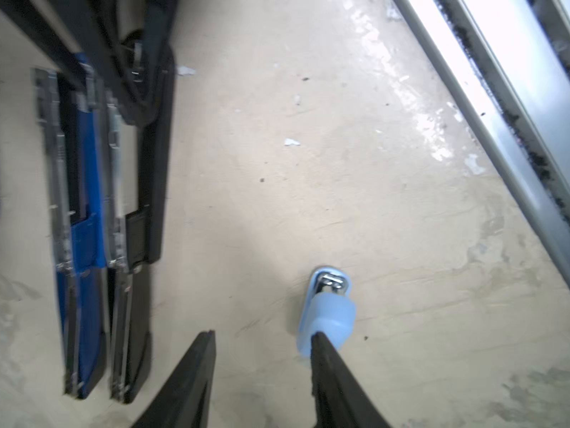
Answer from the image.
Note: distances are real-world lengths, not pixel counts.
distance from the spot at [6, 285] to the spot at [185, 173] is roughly 24cm
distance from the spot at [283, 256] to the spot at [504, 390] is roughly 19cm
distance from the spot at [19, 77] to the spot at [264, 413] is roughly 34cm
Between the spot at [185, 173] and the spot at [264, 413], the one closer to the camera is the spot at [185, 173].
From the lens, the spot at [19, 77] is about 15cm away.
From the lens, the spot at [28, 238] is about 20cm away.
